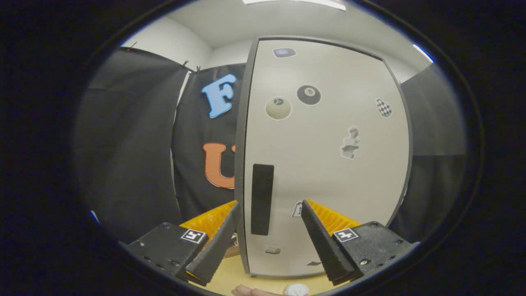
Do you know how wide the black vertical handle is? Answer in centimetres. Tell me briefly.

Best guess: 3.6 centimeters.

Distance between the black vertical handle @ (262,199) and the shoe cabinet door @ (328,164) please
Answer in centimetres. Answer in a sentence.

It's about 13.6 centimeters.

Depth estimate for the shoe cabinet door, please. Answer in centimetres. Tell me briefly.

Maybe 21.2 centimeters.

